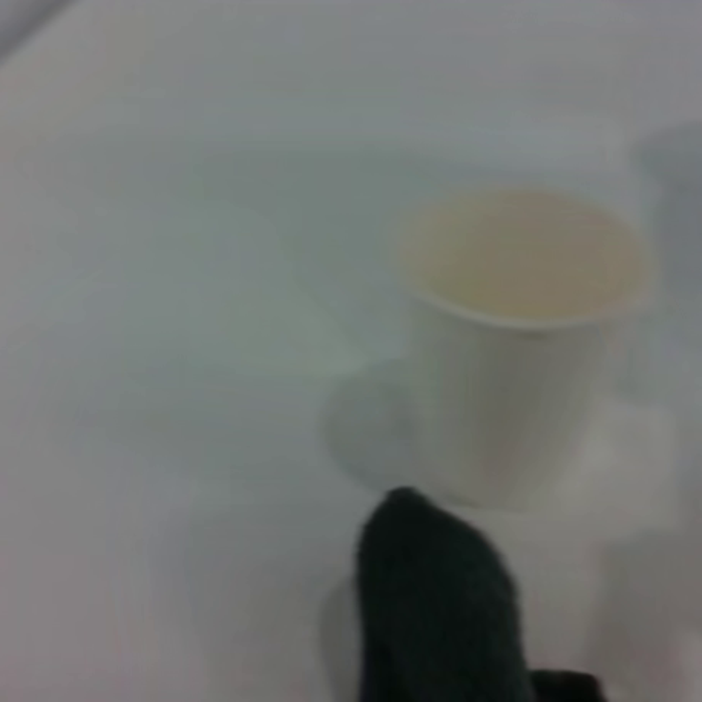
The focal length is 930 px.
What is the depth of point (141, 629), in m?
0.258
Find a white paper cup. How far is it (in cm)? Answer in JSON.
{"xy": [511, 357], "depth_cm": 24.1}
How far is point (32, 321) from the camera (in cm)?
36.6
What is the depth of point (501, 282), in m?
0.288
